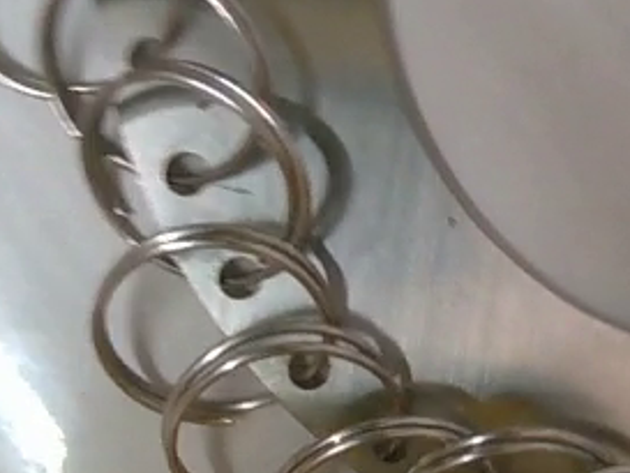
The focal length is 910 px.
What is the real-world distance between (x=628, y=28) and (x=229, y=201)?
4.6 centimetres

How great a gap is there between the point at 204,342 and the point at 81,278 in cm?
1.4

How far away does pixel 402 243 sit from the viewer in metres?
0.094

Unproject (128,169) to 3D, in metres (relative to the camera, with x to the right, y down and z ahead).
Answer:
(-0.018, -0.007, 0.094)

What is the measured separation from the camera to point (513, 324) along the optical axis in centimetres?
9.5

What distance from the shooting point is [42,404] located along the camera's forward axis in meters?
0.096

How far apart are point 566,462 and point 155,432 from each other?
4.3 cm

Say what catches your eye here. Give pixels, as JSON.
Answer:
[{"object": "keyring", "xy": [301, 181]}]

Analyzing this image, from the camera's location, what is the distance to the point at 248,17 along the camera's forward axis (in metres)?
0.092

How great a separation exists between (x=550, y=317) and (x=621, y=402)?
0.013 metres

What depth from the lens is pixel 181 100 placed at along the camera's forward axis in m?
0.093

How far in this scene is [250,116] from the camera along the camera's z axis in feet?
0.296

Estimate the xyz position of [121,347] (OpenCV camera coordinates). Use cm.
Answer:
(-1.9, 1.1, 9.5)

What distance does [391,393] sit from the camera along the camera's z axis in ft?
0.306

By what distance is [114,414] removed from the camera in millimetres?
96
